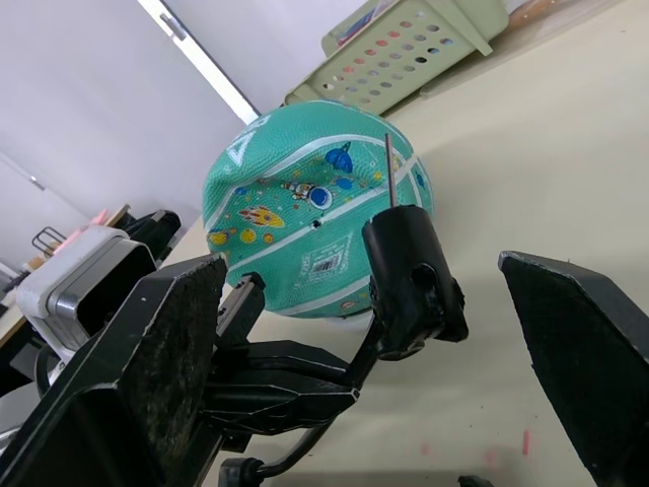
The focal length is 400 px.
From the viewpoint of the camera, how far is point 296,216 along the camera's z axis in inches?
11.33

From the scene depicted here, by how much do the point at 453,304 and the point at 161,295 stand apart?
0.198 feet

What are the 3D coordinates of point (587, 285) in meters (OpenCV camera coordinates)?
(0.047, 0.008, 0.071)

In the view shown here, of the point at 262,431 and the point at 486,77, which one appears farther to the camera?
the point at 486,77

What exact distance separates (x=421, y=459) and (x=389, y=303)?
0.144 metres

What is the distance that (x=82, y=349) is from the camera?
0.060 m

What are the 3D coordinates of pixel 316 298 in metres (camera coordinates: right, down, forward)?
(-0.005, 0.043, 0.284)

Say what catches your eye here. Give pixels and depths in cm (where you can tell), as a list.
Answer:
- ball [303,212]: 28.4 cm
- needle [389,169]

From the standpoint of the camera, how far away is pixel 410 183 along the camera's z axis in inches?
9.47

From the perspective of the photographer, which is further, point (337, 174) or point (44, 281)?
point (337, 174)

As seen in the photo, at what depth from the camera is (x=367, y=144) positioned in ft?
0.796

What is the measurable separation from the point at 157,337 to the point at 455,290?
0.065 m

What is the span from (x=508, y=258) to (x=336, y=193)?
0.569ft

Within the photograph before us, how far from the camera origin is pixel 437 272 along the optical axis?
0.092 meters

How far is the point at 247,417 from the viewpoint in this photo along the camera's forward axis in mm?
151

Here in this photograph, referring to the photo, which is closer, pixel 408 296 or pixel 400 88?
pixel 408 296

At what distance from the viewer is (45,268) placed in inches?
6.37

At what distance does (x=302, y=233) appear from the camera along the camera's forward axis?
0.946ft
